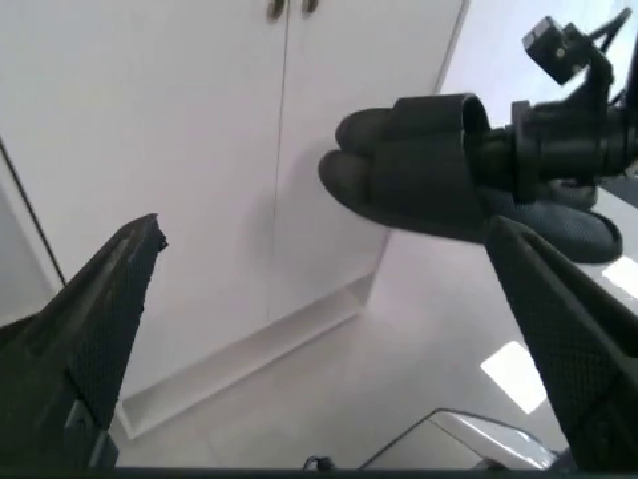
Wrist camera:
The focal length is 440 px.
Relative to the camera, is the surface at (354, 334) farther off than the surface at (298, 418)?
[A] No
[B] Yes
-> [B]
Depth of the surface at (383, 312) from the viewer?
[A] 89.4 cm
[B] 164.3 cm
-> [A]
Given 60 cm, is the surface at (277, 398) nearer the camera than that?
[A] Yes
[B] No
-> [B]
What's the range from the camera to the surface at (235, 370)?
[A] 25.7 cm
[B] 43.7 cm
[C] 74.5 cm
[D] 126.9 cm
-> [C]
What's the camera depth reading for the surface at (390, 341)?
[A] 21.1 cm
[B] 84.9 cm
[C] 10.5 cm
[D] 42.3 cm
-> [B]
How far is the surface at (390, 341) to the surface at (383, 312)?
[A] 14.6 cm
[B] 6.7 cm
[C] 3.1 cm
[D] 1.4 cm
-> [B]
